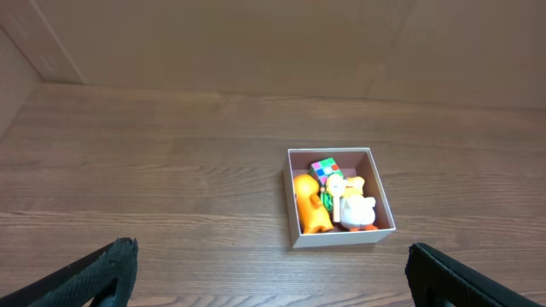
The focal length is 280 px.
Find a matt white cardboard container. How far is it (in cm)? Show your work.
Location: (353, 159)
Edge pixels: (335, 148), (342, 243)
Span in pixels = sqrt((342 - 335)^2 + (243 - 148)^2) = 95 px
True span ≈ 20.6 cm
Distance = focal length * true span / span in pixels = 280 * 20.6 / 95 = 60.7 cm
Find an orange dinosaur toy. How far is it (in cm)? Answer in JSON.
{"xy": [313, 214], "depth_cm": 56.4}
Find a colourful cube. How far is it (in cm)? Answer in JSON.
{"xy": [325, 167], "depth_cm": 63.1}
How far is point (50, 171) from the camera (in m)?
0.62
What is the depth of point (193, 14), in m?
0.60
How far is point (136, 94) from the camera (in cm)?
76.9
